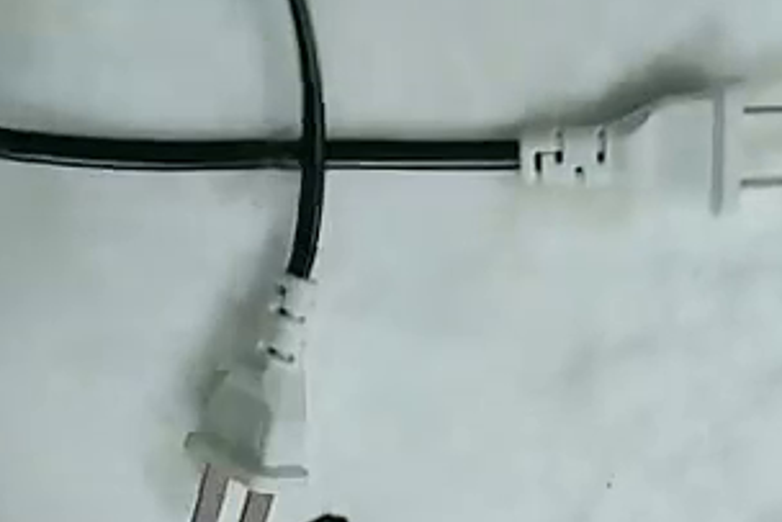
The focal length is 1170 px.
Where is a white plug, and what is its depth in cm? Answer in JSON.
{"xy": [724, 142], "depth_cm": 20.1}
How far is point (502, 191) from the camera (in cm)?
21.4
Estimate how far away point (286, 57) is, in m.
0.204
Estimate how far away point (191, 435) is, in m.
0.226
